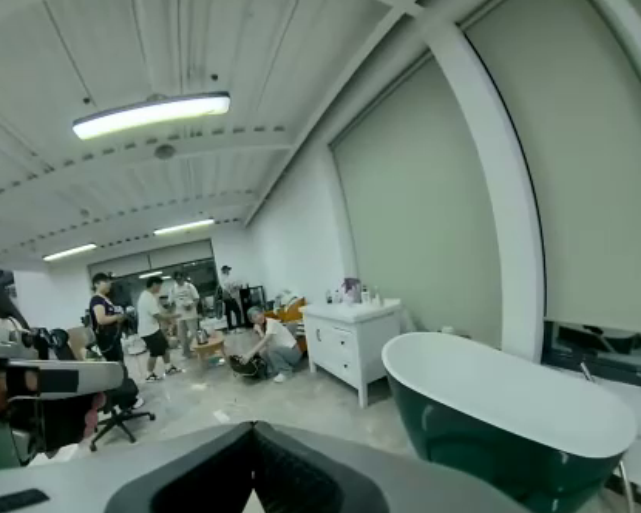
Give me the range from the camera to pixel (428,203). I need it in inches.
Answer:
72.2 in
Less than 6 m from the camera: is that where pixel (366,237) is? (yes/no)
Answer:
yes
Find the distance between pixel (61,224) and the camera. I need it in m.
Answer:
2.474 m
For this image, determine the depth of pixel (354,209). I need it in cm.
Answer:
261.7 cm
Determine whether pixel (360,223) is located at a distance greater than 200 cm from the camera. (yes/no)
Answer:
yes
